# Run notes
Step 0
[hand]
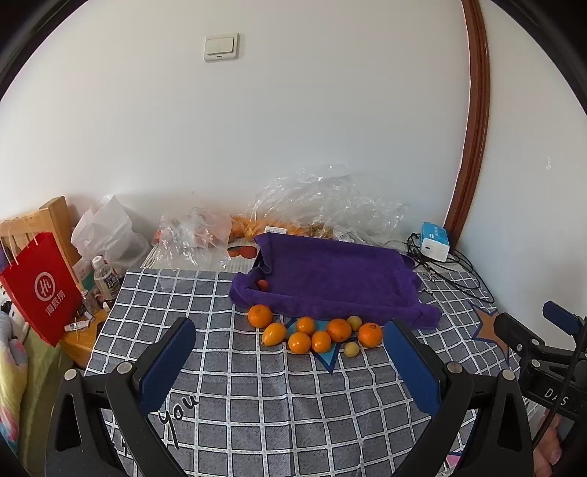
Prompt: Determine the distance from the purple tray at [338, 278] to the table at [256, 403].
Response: 11.9 in

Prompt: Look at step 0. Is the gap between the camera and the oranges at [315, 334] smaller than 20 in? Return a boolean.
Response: true

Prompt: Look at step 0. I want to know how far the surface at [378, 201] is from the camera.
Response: 21.7 in

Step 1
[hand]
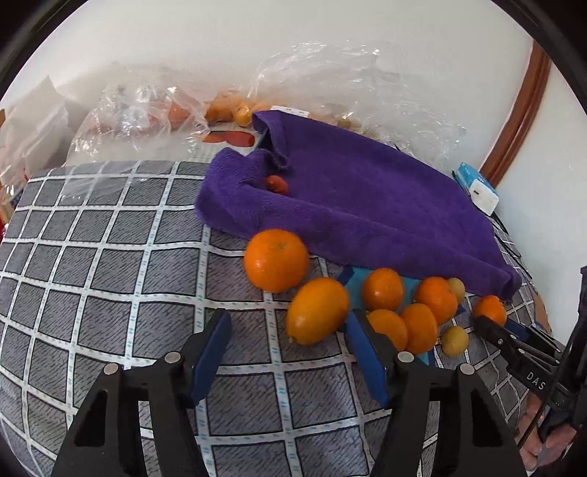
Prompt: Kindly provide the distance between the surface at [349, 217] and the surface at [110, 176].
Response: 8.5 in

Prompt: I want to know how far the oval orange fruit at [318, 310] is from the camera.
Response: 4.5 in

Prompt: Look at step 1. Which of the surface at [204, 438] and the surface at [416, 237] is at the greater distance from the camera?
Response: the surface at [416, 237]

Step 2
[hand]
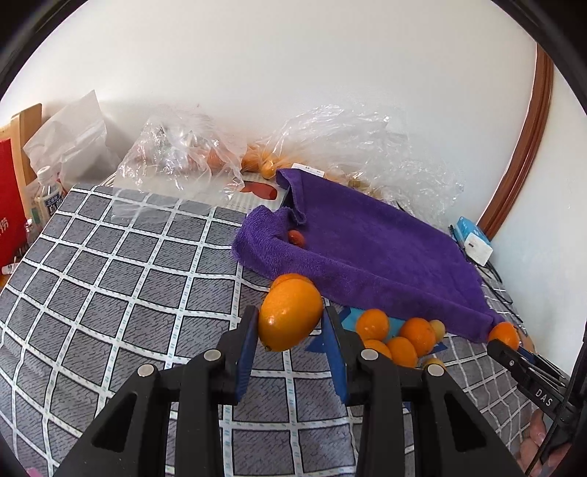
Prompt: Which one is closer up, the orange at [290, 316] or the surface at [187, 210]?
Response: the orange at [290, 316]

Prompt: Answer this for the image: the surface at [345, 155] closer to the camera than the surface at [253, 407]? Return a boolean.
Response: false

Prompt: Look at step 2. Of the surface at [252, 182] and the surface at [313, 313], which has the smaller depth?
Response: the surface at [313, 313]

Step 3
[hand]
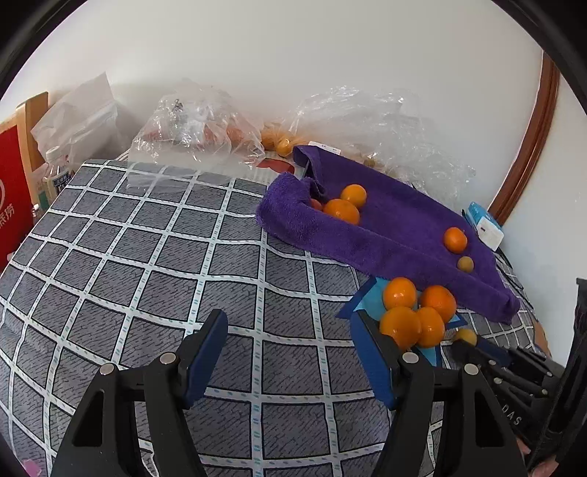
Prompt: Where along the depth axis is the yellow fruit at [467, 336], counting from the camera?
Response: 5.9 in

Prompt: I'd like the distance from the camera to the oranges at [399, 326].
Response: 5.5 in

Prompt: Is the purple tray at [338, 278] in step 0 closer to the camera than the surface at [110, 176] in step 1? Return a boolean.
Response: false

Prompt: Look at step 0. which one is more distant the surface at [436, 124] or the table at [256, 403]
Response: the surface at [436, 124]

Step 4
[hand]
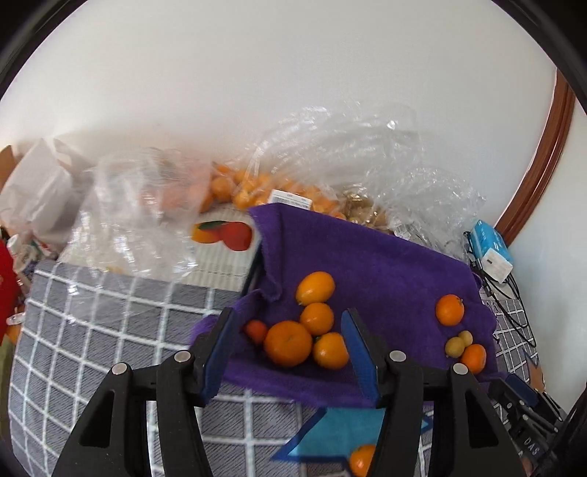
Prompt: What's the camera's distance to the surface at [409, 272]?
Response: 11.5 in

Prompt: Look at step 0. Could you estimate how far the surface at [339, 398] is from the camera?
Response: 10.2 in

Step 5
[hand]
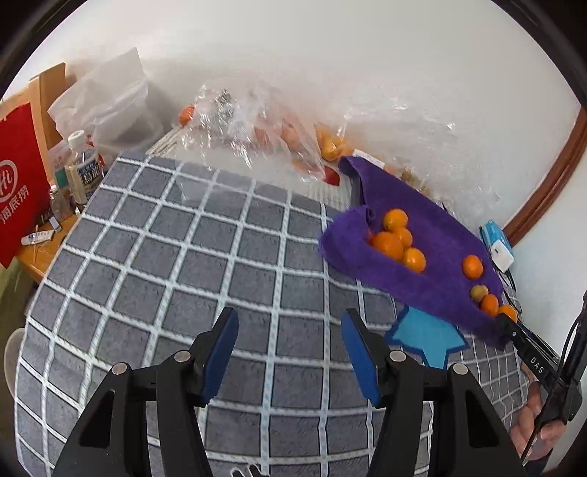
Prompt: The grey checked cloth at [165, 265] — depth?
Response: 6.4 in

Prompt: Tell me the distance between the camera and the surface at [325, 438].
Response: 4.8 in

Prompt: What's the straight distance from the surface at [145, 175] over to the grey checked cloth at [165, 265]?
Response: 4.3 in

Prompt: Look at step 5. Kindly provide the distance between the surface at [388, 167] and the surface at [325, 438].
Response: 15.6 in

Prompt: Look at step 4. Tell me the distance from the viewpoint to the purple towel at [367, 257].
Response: 11.4 in

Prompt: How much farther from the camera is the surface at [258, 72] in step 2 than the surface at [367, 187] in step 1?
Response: 3.3 in

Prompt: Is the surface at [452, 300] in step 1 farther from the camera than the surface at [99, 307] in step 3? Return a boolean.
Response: true

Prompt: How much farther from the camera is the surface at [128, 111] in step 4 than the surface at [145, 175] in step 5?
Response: 2.7 in

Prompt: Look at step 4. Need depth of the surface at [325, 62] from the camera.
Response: 9.5 in

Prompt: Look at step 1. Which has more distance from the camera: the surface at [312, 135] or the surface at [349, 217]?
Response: the surface at [312, 135]

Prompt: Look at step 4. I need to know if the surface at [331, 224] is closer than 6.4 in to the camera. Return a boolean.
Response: false

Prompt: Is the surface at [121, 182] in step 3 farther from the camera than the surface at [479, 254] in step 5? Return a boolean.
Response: false

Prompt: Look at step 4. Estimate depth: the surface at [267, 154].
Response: 11.7 in

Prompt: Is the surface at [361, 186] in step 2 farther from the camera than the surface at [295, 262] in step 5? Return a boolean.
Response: true

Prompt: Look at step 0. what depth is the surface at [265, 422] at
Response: 8.8 in

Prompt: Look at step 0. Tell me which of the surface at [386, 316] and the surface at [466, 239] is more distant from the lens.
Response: the surface at [466, 239]

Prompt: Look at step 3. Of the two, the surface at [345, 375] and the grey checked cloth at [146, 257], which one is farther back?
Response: the grey checked cloth at [146, 257]

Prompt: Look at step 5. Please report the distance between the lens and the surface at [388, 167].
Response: 13.8 in

